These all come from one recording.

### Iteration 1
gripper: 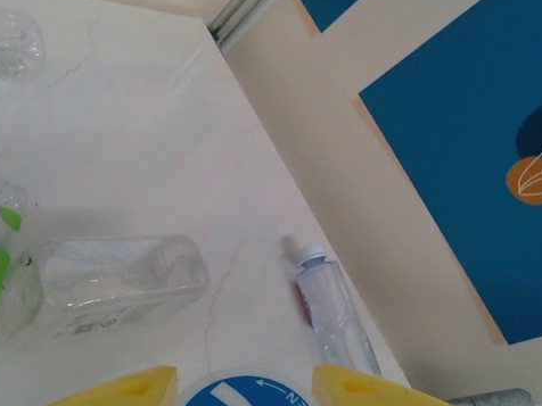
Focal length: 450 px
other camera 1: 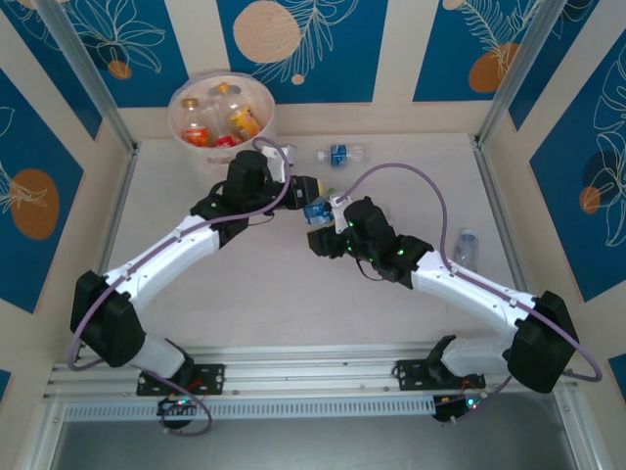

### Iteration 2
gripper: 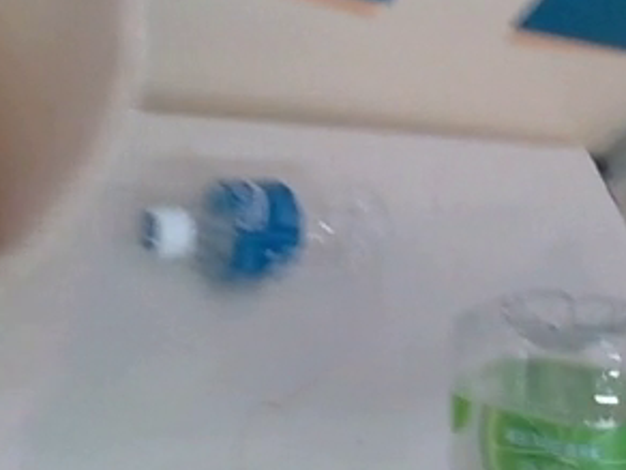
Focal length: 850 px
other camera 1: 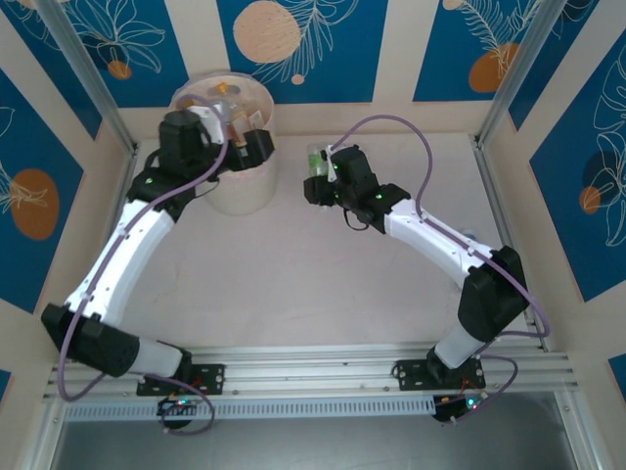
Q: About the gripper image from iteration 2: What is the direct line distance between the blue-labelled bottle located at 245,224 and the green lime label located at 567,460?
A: 32 centimeters.
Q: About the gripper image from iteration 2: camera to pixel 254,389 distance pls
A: 53 centimeters.
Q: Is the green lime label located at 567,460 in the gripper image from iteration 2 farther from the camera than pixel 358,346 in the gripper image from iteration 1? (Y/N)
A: N.
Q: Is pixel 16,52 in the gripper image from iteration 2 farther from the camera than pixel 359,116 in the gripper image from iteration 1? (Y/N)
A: N.
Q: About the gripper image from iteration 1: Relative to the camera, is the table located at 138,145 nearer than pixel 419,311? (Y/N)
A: Y.
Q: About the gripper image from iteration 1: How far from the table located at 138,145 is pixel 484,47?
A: 45 centimeters.
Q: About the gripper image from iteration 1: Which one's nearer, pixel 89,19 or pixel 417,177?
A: Pixel 89,19.
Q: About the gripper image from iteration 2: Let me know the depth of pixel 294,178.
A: 64 centimeters.
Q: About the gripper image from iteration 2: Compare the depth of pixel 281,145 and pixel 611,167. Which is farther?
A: Pixel 611,167.
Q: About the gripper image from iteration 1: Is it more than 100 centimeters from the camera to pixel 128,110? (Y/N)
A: N.
